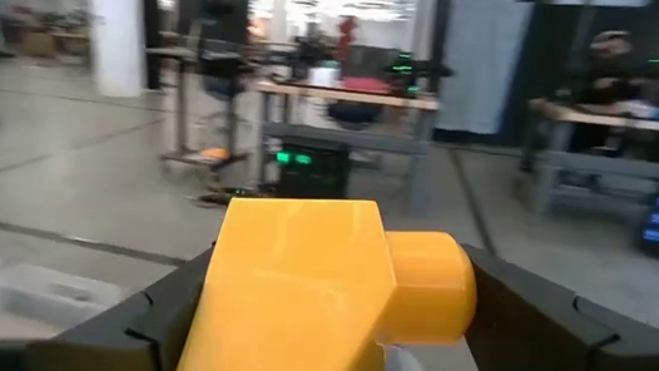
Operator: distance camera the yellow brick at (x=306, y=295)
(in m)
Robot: Maybe 0.08 m.
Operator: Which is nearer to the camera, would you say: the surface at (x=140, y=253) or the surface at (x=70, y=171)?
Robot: The surface at (x=140, y=253) is the nearer one.
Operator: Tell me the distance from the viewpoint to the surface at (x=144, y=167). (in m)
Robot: I'd say 3.51 m.
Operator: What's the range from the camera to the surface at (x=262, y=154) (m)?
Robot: Maybe 3.18 m.
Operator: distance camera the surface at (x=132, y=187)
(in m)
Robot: Close to 3.08 m.
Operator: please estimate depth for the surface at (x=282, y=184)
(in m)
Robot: Somewhere near 2.99 m.
